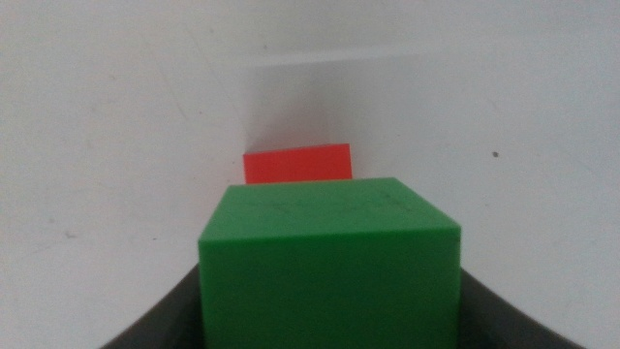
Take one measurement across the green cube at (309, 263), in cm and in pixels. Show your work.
Physical size ≈ 5.9 cm
Opposite edges: (200, 263), (459, 263)
Apparent size = 459 - 200 = 259 px
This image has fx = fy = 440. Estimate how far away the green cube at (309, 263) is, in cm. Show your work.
Depth = focal length * physical size / apparent size = 440 * 5.9 / 259 = 10.0 cm
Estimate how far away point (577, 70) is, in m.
0.273
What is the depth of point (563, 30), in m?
0.271
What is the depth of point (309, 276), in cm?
9.5
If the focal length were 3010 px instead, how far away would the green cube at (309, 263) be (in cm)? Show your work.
Depth = focal length * physical size / apparent size = 3010 * 5.9 / 259 = 68.6 cm
